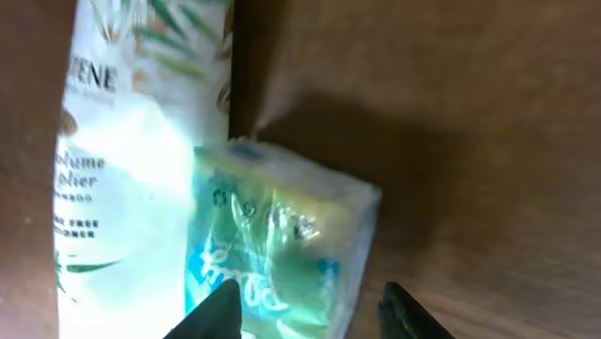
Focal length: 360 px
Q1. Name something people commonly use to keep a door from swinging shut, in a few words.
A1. A doorstop or wedge

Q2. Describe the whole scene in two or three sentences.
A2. A white packet printed with green leaves and dark lettering lies on a brown surface, next to a shiny teal packet in clear plastic. Two dark gripper fingertips show at the bottom edge. The picture is somewhat blurry, with bright glare on the packets.

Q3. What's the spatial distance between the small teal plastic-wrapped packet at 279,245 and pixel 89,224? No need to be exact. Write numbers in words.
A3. Three inches.

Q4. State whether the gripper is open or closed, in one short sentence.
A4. The gripper is open, with a gap between its two dark fingertips.

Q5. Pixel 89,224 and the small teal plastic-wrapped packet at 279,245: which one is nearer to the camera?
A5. The small teal plastic-wrapped packet at 279,245.

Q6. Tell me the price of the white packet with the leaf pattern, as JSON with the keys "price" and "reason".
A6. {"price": null, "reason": "The photo doesn't show what the packet cost."}

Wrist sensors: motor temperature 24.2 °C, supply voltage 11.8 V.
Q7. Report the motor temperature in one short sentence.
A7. The motor temperature is 24.2 °C.

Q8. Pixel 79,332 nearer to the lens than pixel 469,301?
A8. No.

